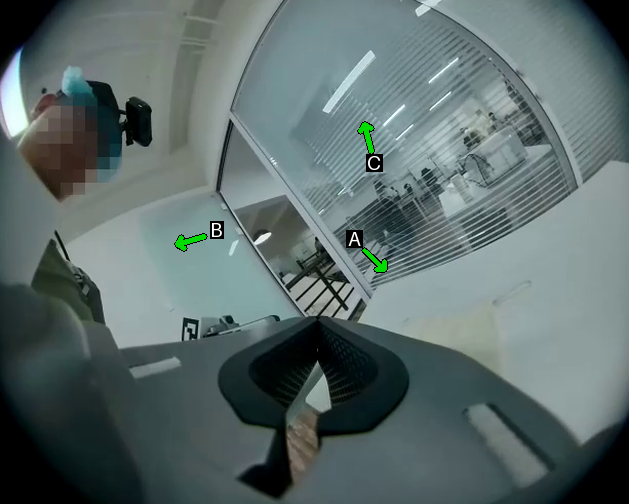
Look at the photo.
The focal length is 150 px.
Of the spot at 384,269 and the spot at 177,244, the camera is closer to the spot at 384,269.
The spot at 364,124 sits 51.5 cm from the camera.
